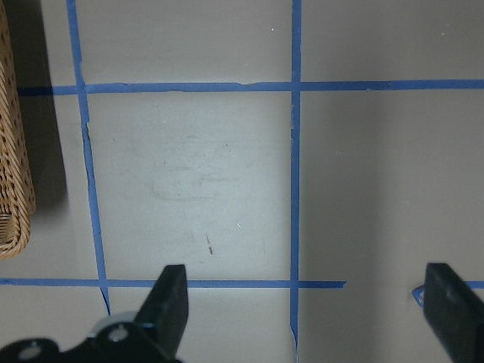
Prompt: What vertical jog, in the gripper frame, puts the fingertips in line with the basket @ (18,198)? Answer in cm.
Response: Down 3.4 cm

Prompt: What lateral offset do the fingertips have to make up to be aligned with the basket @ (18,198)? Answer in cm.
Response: Left 28.2 cm

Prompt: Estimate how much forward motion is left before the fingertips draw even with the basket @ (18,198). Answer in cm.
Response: 23.5 cm

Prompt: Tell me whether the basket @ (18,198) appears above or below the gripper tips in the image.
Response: Above

